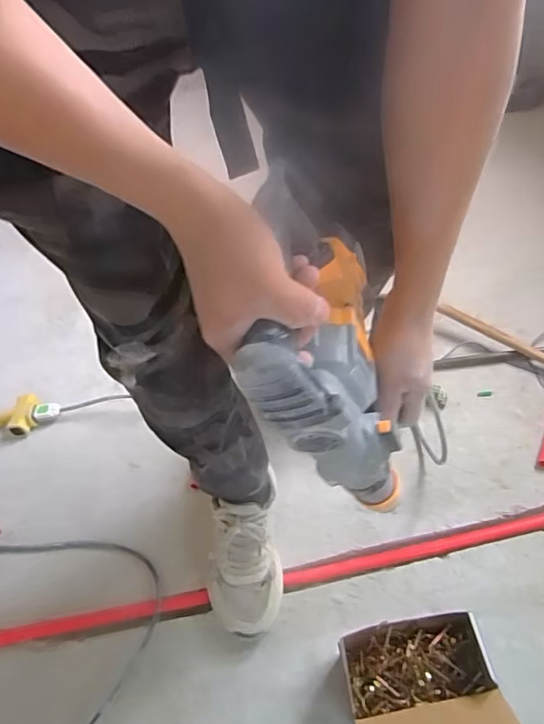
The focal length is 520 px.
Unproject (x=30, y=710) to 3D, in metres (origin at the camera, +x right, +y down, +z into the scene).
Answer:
(-0.338, 0.491, 0.714)

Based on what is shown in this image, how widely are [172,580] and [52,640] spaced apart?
0.191 m

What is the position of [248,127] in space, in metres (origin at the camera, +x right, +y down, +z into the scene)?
(-0.020, -0.207, 0.482)

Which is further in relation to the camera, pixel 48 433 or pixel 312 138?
pixel 48 433

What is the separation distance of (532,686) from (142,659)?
541 millimetres

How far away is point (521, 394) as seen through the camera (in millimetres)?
984

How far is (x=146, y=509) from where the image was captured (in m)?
0.919

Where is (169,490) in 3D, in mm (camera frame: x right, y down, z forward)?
(-184, 235, 934)

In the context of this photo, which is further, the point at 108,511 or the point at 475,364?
the point at 475,364

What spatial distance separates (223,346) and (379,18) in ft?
1.025

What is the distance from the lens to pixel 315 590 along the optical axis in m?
0.774

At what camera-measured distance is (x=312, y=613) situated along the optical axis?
29.48 inches

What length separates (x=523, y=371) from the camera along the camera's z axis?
100.5 cm

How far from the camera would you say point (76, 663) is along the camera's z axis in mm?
747

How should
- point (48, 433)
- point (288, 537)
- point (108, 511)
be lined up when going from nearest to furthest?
1. point (288, 537)
2. point (108, 511)
3. point (48, 433)

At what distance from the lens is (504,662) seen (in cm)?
66.4

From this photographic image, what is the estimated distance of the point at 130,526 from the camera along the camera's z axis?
899 mm

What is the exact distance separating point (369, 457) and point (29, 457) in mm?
800

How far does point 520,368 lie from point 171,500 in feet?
2.378

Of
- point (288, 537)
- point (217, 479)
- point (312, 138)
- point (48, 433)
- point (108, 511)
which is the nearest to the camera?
point (312, 138)

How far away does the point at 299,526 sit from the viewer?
0.833 meters

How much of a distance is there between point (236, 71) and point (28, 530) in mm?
809

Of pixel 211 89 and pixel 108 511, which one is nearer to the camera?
pixel 211 89
